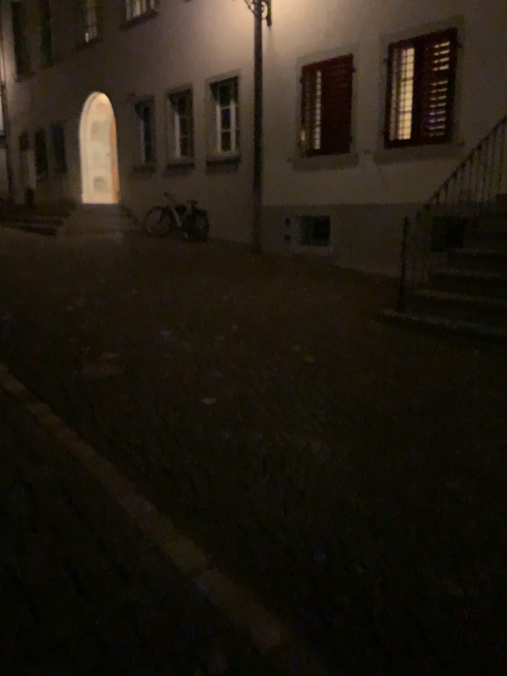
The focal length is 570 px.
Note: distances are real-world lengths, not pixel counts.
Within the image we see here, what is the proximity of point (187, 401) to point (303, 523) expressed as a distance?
145 cm

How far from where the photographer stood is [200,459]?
9.93 ft

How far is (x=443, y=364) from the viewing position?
471 centimetres

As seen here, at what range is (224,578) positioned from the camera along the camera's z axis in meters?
2.14

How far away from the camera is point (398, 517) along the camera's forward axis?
2.59 m

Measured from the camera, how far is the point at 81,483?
8.94 feet

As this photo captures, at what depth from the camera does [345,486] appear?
2.83 m

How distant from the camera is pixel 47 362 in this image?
4410mm

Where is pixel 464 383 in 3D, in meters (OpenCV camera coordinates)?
(1.60, 0.40, 4.30)

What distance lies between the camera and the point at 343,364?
15.2ft

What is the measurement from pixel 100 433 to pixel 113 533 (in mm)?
959

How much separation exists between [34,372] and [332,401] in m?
2.17

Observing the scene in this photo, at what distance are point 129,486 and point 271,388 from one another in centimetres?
153

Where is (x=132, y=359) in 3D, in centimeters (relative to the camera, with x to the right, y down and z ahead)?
(-96, 23, 453)

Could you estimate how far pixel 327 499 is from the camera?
8.90 feet

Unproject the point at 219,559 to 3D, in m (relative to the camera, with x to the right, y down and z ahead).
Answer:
(-0.13, 0.91, 2.25)
